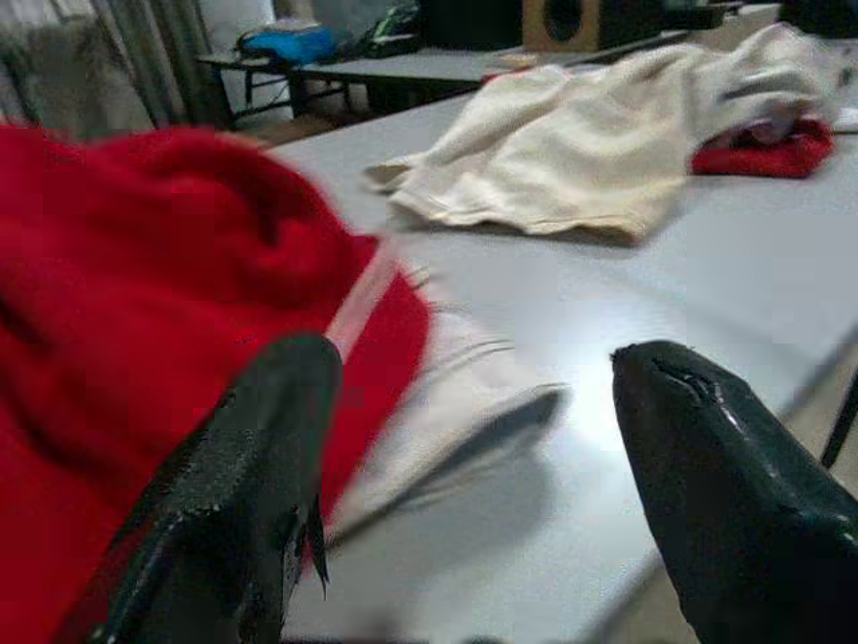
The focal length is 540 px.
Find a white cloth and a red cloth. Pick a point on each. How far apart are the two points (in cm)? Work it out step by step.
White cloth: pixel (555, 150), depth ≈ 46.6 cm
Red cloth: pixel (794, 157), depth ≈ 47.3 cm
Difference in the image plane ≈ 21.4 cm
Depth difference = 47.3 − 46.6 = 0.7 cm
Straight-line distance = √(difference in the image plane² + depth difference²) = √(21.4² + 0.7²) = 21.4 cm
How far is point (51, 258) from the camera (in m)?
0.176
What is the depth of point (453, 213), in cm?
44.1
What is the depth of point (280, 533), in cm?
7.1
